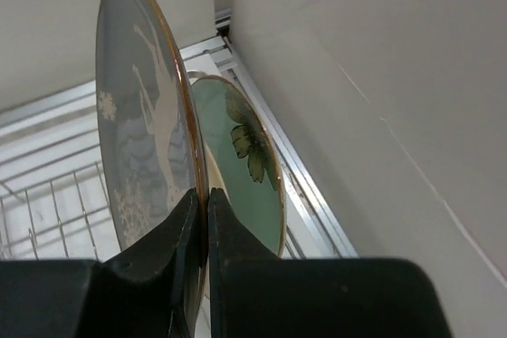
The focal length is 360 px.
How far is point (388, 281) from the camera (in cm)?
3.2
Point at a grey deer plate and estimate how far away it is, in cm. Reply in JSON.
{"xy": [151, 146], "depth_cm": 20.2}
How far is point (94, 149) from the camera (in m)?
0.487
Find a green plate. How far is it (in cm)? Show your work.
Pixel: (234, 133)
Endpoints: (208, 75), (283, 245)
Size in pixels = sqrt((283 - 208)**2 + (245 - 75)**2) = 186 px
True size ~ 15.7 cm
Depth = focal length * true size / size in pixels = 360 * 15.7 / 186 = 30.4 cm
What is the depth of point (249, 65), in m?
0.564
